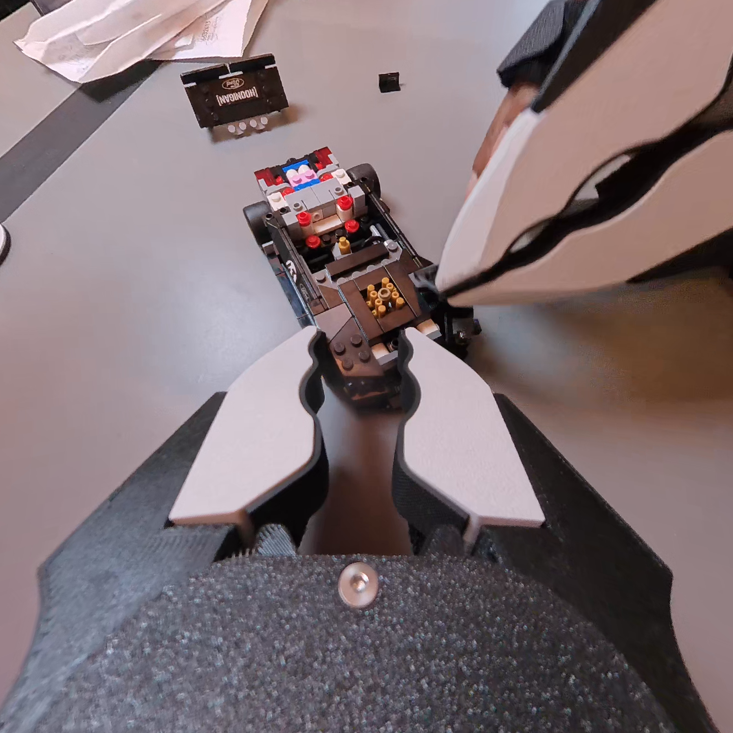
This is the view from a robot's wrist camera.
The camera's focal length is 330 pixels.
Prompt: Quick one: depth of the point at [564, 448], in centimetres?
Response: 15.3 centimetres

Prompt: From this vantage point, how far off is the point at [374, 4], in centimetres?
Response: 30.3 centimetres

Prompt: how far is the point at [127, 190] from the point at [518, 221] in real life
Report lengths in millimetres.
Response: 252 millimetres

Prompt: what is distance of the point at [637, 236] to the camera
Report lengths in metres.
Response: 0.096 metres

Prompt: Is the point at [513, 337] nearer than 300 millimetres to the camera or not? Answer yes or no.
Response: Yes

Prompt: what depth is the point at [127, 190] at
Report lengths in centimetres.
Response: 21.9 centimetres

